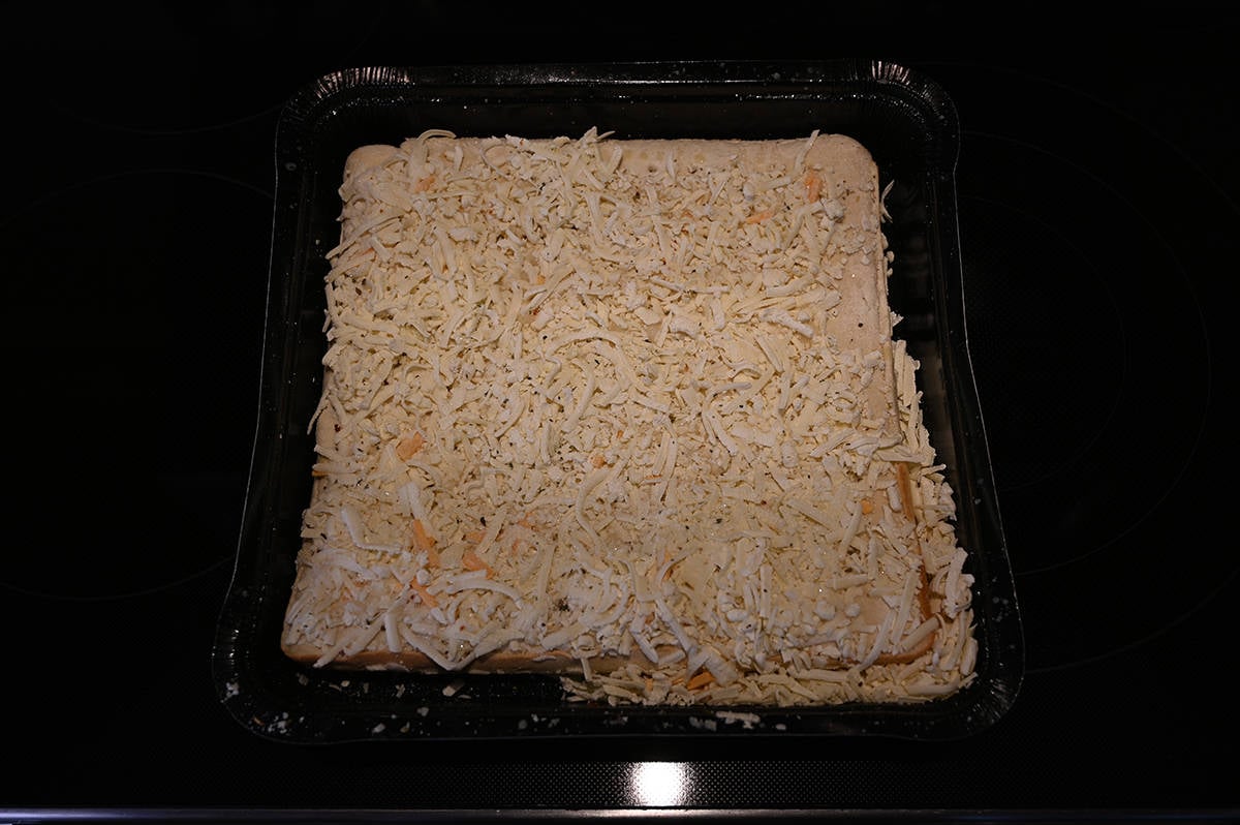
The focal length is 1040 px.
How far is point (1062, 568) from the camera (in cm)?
35.0
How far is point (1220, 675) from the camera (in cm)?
33.7
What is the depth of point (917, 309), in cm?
36.4
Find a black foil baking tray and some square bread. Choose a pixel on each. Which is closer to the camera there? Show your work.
Black foil baking tray: at (622, 110), depth ≈ 37.9 cm
Square bread: at (628, 427), depth ≈ 33.8 cm
Comparison: 33.8 < 37.9
Closer: square bread
